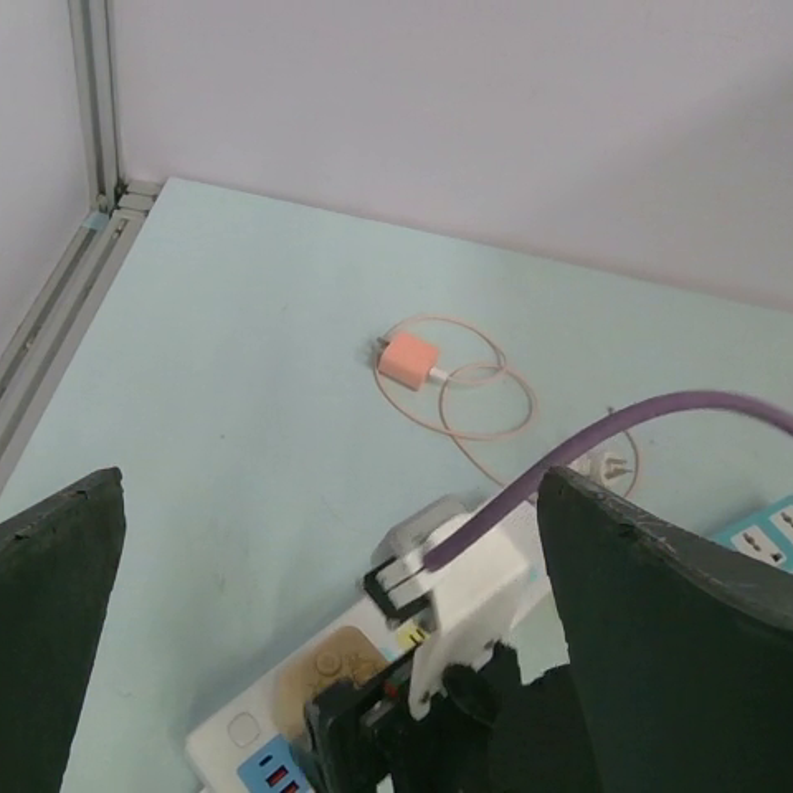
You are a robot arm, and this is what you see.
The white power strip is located 315 mm from the end effector's fingertips.
